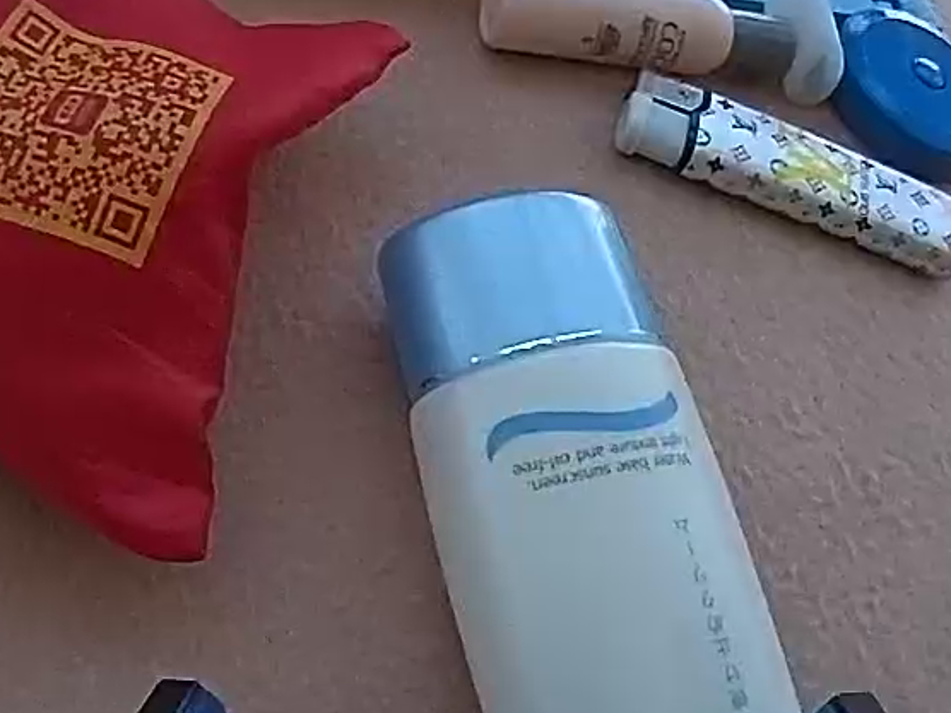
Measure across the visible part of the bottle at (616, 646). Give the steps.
Physical span ≈ 4.4 cm
Opposite edges: (477, 693), (763, 598)
Span in the image = √((763 − 477)² + (693 − 598)²) = 301 px
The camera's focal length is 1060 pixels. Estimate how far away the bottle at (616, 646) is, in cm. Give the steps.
Distance = focal length × physical span ÷ span in the image = 1060 × 4.4 ÷ 301 = 15.5 cm
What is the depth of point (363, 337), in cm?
18.1
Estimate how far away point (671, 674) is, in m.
0.142
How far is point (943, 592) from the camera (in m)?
0.190
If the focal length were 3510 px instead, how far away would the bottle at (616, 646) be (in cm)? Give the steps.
Distance = focal length × physical span ÷ span in the image = 3510 × 4.4 ÷ 301 = 51.3 cm
